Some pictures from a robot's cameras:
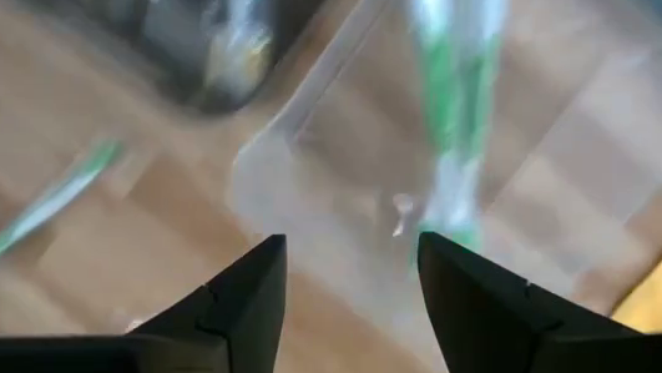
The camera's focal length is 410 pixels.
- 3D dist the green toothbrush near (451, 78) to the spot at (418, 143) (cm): 4.0
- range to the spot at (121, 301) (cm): 24.7
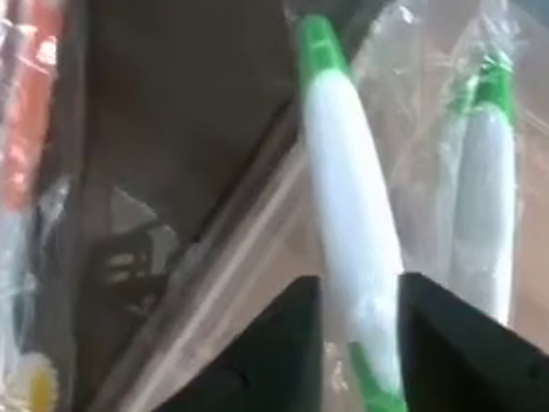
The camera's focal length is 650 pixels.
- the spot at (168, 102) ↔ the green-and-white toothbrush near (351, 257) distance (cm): 8.1
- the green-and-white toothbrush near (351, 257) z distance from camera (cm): 11.7
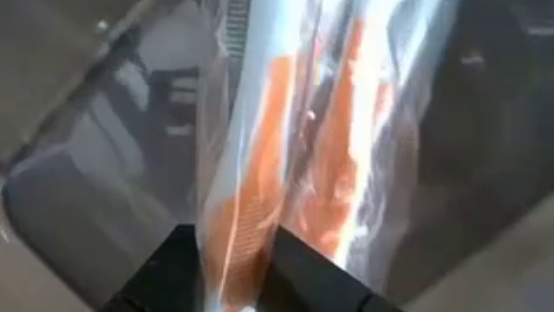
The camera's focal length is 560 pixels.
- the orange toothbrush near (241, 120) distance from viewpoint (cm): 10.0
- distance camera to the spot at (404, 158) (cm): 16.8
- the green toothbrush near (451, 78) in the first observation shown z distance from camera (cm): 22.7
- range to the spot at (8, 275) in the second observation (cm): 15.1
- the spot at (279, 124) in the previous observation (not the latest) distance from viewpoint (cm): 17.5
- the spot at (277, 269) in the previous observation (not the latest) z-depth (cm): 17.6
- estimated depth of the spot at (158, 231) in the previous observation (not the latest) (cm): 17.5
